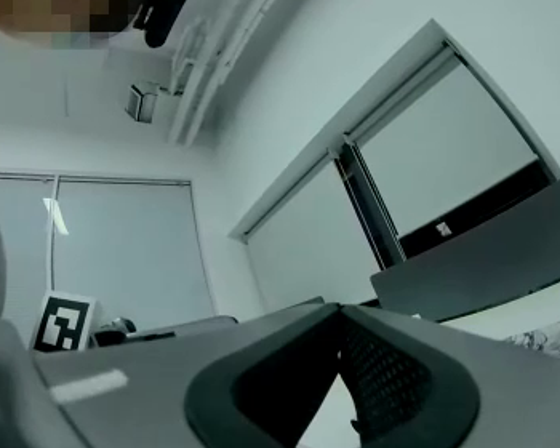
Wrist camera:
How far are the spot at pixel (x=376, y=66) and the spot at pixel (x=410, y=39) from each other, in meters? around 0.19 m
How far are the spot at pixel (x=164, y=56) and the spot at pixel (x=215, y=218) from each other, in meters? around 1.85 m
How far are the spot at pixel (x=141, y=74) and the spot at pixel (x=268, y=306) from each other, in meters? around 2.63 m
farther from camera: the spot at pixel (x=268, y=306) or the spot at pixel (x=376, y=66)? the spot at pixel (x=268, y=306)
Camera-to-spot at pixel (x=175, y=140) range, in meters? around 2.28 m
